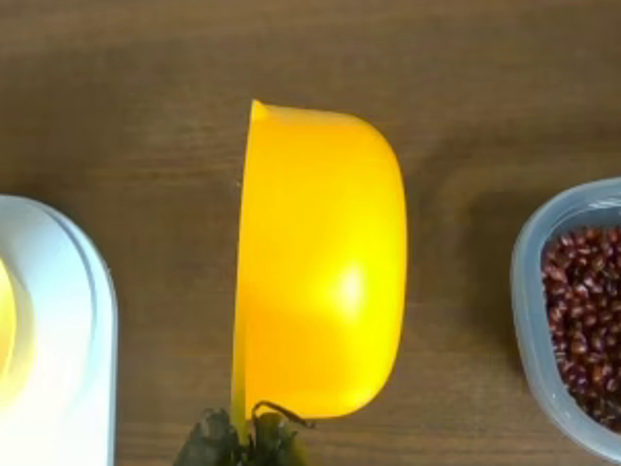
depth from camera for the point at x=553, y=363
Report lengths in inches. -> 11.0 inches.
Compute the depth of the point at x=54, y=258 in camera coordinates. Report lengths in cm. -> 34.2 centimeters.
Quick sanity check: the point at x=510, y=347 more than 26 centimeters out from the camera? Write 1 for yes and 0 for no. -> 1
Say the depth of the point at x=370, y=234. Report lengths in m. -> 0.104 meters.
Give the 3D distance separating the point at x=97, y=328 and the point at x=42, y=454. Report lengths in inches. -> 2.6 inches.
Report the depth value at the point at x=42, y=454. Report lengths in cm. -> 32.6 centimeters.
